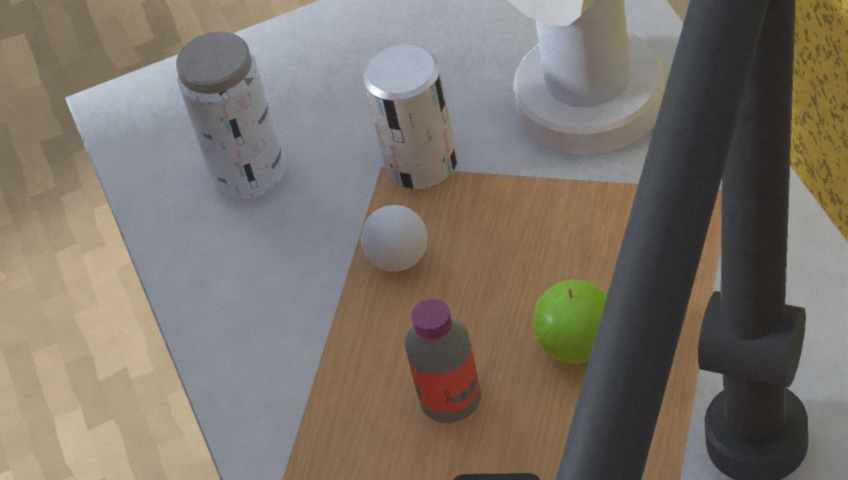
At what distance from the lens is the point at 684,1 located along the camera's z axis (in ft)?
9.504

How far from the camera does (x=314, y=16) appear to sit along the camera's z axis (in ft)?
6.518

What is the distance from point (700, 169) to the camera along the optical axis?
116.0 centimetres

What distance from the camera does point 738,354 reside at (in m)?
1.466

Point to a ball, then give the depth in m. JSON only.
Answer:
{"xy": [394, 238], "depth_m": 1.719}

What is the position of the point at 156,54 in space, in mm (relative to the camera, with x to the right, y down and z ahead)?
(-390, -271, 2990)

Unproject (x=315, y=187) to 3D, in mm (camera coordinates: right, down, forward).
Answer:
(-97, -47, 1839)

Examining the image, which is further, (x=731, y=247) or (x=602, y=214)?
(x=602, y=214)

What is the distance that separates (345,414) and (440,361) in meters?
0.120

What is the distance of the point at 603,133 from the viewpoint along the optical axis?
1790 millimetres

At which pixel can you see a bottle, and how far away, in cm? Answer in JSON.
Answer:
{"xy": [442, 363], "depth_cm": 159.1}

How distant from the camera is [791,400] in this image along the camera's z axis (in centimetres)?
157.1

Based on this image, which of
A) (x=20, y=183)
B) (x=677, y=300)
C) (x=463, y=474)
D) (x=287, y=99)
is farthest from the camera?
(x=20, y=183)

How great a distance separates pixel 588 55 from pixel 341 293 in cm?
29.4

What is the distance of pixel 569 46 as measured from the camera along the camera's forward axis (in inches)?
68.93

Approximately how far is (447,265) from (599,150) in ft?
0.574

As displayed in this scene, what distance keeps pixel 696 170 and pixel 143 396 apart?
60.15 inches

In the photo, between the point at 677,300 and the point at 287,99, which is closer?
the point at 677,300

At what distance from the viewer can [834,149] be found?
2198 millimetres
